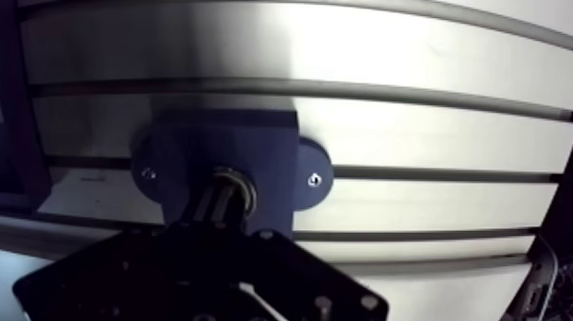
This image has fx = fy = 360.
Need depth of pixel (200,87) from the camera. 19.3 cm
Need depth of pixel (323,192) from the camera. 20.8 cm
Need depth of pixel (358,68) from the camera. 18.5 cm
